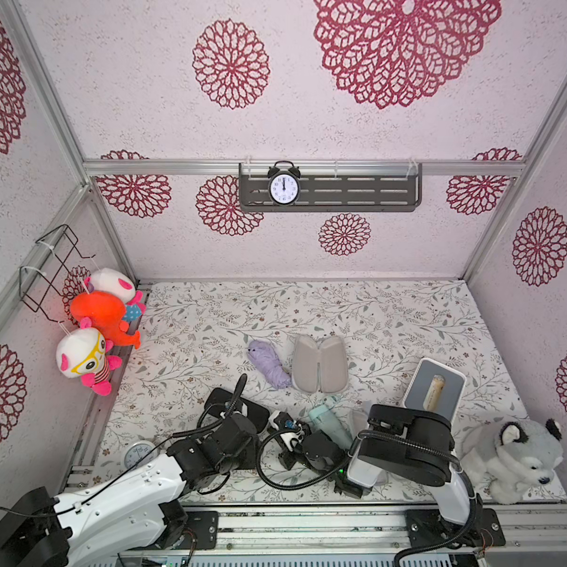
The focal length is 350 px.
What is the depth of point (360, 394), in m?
0.966
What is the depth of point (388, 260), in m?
1.229
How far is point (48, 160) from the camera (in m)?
0.840
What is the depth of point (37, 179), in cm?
79.9
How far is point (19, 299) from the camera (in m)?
0.695
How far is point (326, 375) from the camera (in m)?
0.993
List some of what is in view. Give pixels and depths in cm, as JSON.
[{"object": "beige roll in tray", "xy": [435, 390], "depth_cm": 94.7}, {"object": "white plush with yellow glasses", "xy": [81, 352], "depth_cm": 81.3}, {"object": "orange plush whale", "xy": [97, 308], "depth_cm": 91.1}, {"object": "grey husky plush", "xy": [487, 451], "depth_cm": 77.3}, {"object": "black alarm clock", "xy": [284, 189], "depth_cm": 92.1}, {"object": "white pink plush doll", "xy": [112, 282], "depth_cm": 96.3}]
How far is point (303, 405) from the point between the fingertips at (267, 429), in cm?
11.8
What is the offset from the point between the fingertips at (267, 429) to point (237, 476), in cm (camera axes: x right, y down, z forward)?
-6.7, 9.2, -6.1
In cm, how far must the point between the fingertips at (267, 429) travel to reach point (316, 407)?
14.0
